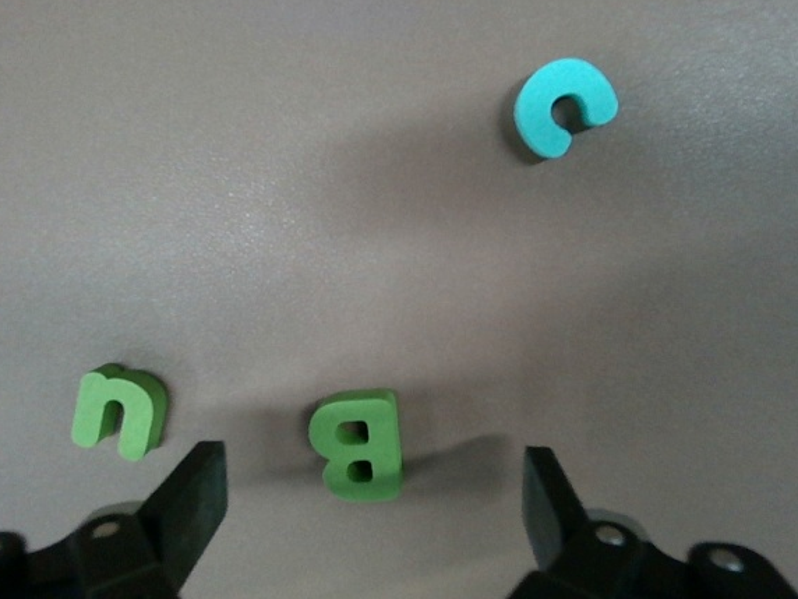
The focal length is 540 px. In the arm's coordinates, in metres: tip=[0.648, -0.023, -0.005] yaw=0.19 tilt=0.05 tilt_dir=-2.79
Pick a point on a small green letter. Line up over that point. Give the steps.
Small green letter: at (353, 427)
Going straight down, the gripper lands at: (375, 474)
Gap right in the picture: about -0.006 m
Gap up in the picture: about 0.015 m
Picture right, in the arm's axes = (cos(yaw), sin(yaw)) = (cos(0.19), sin(0.19)) = (0.982, 0.189)
Picture up, in the arm's axes = (-sin(yaw), cos(yaw)) = (-0.189, 0.982)
Move = gap right * picture right + gap up * picture up = -0.006 * (0.982, 0.189) + 0.015 * (-0.189, 0.982) = (-0.009, 0.014) m
New position = tip + move = (0.648, -0.023) + (-0.009, 0.014) = (0.639, -0.009) m
Length of the move = sqrt((-0.009)^2 + 0.014^2) = 0.017 m
Lined up already (within 0.02 m)? 0.017 < 0.02, so yes
